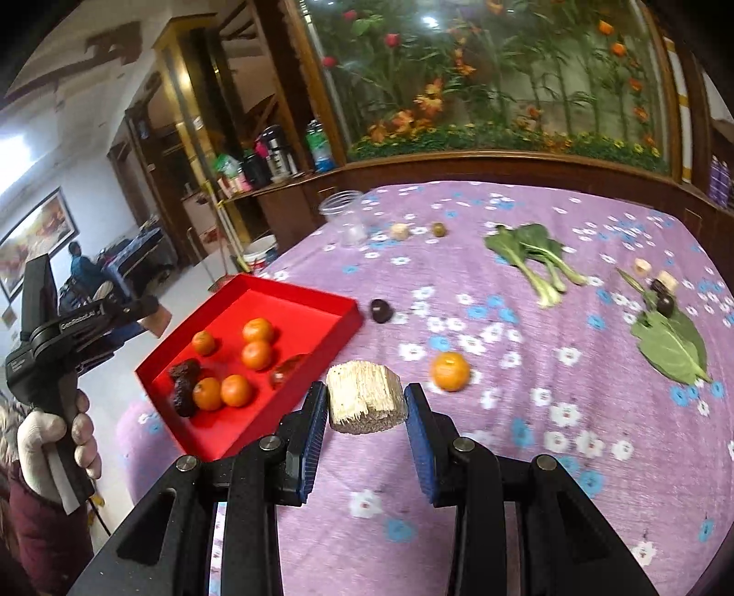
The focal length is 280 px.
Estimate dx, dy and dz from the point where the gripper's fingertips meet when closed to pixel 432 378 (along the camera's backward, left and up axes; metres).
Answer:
(-0.096, -0.057, -0.015)

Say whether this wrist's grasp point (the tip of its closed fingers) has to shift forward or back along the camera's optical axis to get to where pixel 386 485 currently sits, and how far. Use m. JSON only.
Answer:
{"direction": "forward", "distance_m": 0.048}

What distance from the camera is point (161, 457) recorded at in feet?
0.739

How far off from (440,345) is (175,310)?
286.7cm

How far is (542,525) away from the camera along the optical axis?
0.136 ft

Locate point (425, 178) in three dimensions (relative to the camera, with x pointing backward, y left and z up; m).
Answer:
(-1.247, -0.305, 0.678)

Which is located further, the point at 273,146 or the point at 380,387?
the point at 273,146

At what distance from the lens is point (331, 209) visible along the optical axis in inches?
17.75

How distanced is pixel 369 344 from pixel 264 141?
1.928m

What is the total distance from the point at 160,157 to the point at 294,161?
2573 millimetres

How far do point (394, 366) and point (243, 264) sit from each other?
218.2cm

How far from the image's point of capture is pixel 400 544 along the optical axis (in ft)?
0.457

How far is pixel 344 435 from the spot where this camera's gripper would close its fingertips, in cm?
10.9

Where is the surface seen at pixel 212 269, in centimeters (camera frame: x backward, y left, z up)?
(-284.2, 171.2, 53.1)

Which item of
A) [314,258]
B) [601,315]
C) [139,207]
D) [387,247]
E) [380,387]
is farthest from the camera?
[139,207]

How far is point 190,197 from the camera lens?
3929mm

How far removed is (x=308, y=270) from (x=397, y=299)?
0.187 m

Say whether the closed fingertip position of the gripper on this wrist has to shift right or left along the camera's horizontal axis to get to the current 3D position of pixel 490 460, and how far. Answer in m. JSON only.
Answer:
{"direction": "right", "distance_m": 0.034}

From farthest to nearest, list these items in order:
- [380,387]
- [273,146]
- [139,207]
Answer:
1. [139,207]
2. [273,146]
3. [380,387]

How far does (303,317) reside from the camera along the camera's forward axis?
1.166ft

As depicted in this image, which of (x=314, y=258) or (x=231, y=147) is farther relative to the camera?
(x=231, y=147)

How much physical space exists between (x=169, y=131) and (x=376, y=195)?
4823 millimetres

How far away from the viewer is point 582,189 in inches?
33.98

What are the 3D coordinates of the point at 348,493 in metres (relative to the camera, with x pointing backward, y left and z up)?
(-0.177, 0.010, -0.130)

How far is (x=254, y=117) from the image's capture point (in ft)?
5.512

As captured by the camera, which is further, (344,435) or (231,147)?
(231,147)

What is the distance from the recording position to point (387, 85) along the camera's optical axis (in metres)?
1.046
